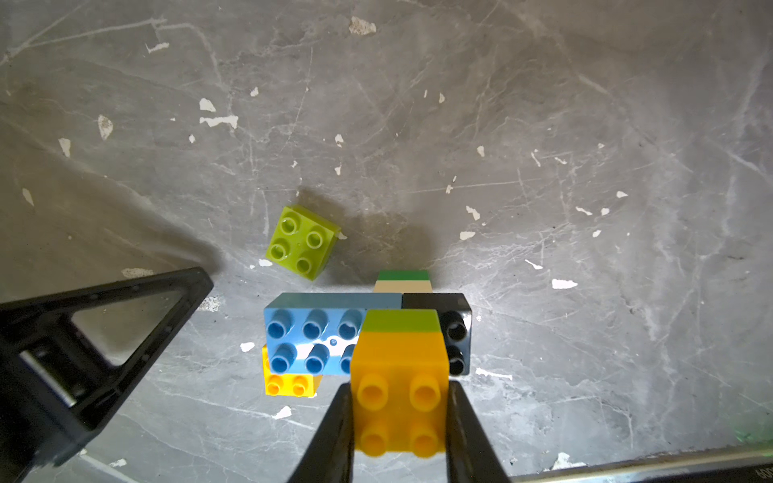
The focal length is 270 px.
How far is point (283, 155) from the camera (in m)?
0.16
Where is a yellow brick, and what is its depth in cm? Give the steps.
Pixel: (398, 361)
Opposite edges: (351, 383), (448, 383)
Span in the image = 448 - 351 = 97 px
Real span ≈ 3.0 cm
Depth = focal length × real span / span in the image = 270 × 3.0 / 97 = 8.4 cm
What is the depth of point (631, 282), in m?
0.17
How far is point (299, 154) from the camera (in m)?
0.16
